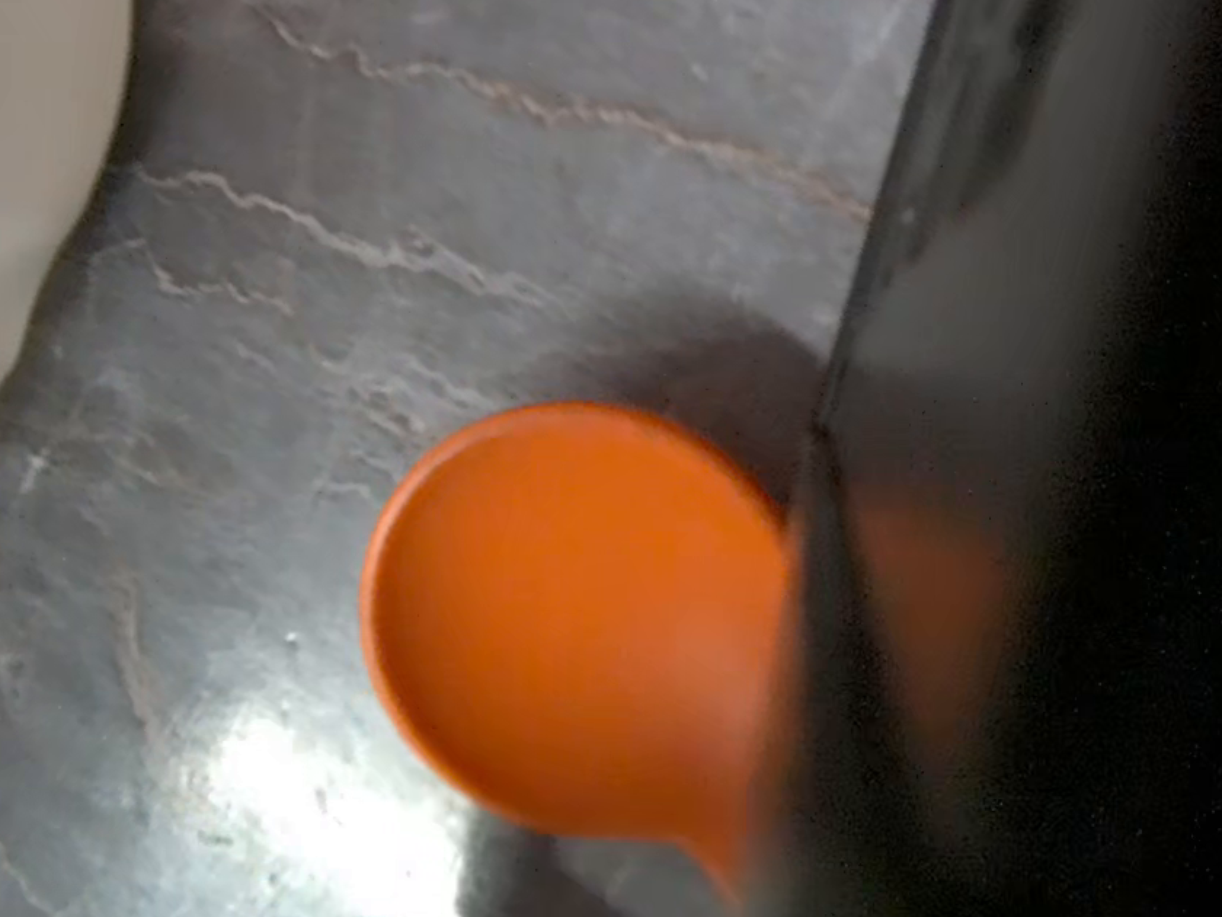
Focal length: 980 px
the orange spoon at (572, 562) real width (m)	0.04
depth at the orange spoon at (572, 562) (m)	0.09
